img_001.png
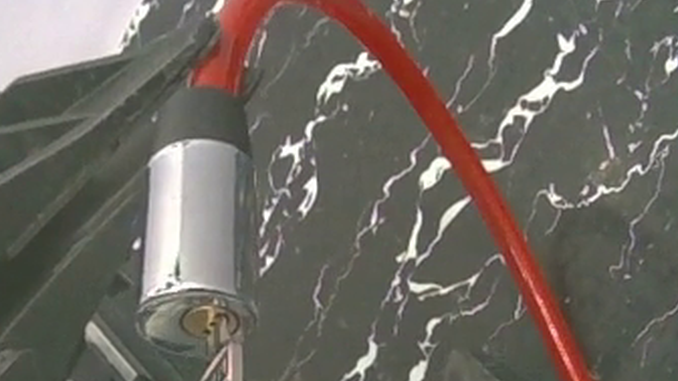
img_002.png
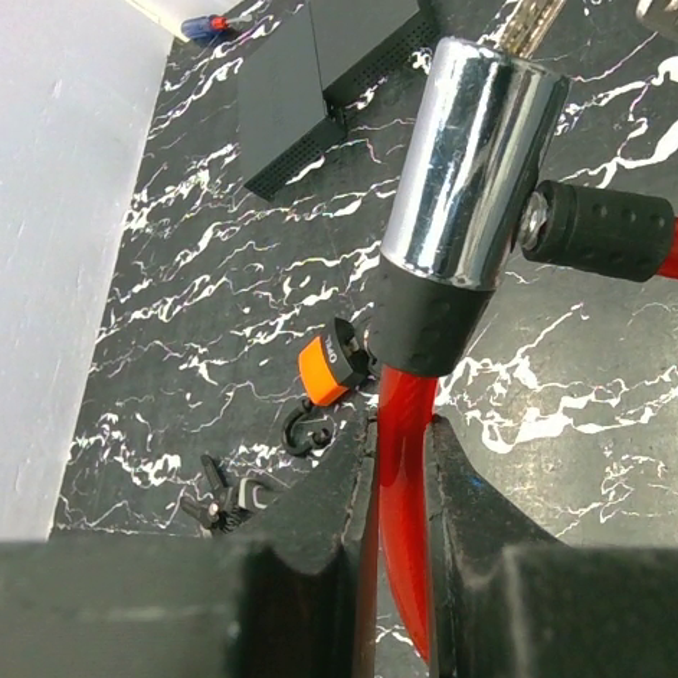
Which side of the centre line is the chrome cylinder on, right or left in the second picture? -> right
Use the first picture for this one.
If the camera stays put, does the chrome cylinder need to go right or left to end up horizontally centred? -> right
